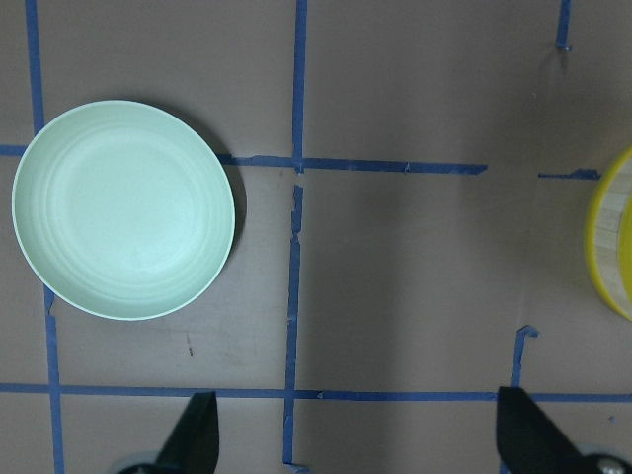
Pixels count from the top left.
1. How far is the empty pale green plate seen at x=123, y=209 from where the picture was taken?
About 44.1 centimeters.
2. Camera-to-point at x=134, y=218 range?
It's about 44.3 centimeters away.
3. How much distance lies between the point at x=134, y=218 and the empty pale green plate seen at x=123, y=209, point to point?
Looks like 1.3 centimeters.
